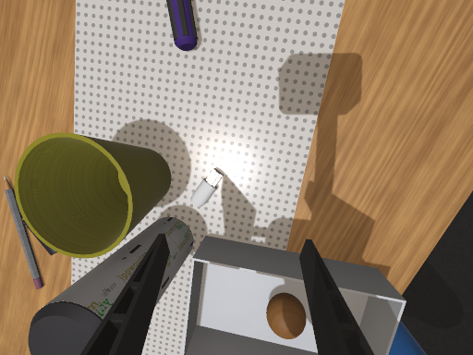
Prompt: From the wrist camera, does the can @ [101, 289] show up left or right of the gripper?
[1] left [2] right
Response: 1

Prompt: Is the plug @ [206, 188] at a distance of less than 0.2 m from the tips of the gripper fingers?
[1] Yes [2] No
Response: 1

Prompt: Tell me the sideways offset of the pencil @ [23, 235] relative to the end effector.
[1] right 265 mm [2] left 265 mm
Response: 2

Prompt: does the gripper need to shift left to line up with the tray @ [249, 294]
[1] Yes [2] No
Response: 2

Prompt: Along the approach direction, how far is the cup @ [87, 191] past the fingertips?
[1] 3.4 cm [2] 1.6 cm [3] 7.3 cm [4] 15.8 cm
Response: 3

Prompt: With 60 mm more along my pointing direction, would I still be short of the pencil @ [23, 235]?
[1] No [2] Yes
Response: 2

